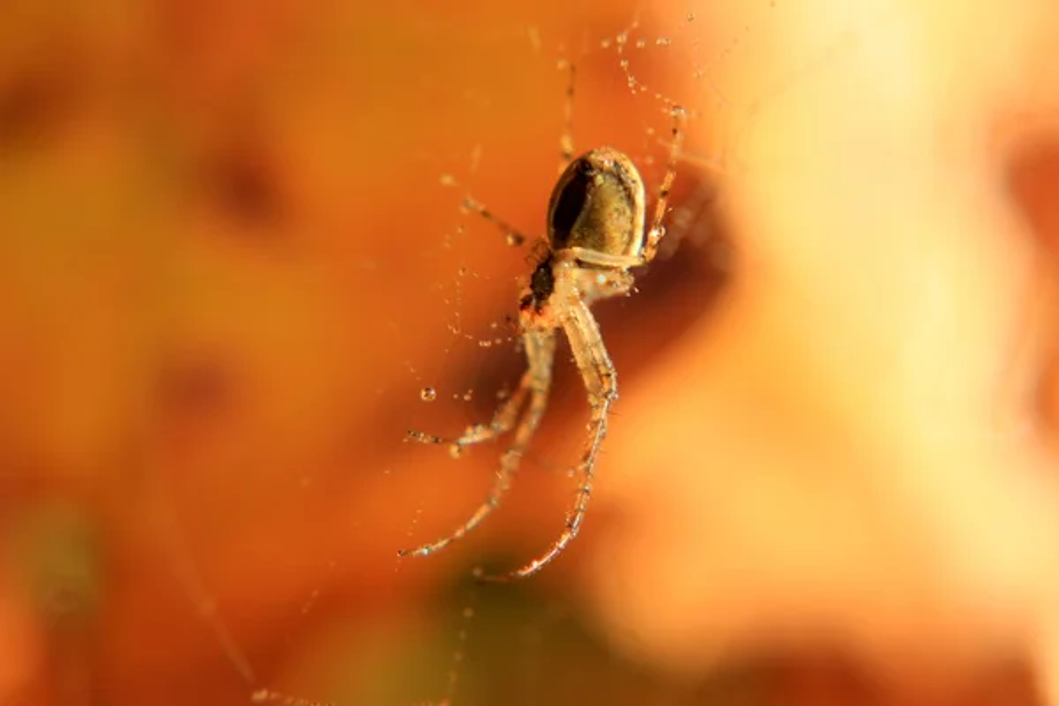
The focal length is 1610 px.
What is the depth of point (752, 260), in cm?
7.4
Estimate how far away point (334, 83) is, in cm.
7.2
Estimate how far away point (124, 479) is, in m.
0.073
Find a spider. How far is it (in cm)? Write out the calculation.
Location: (563, 304)
Edge pixels: (486, 579), (673, 106)
Size in pixels = sqrt((673 - 486)^2 + (579 - 106)^2) = 509 px
Physical size: about 1.8 cm
Depth = focal length * physical size / size in pixels = 1610 * 1.8 / 509 = 5.7 cm
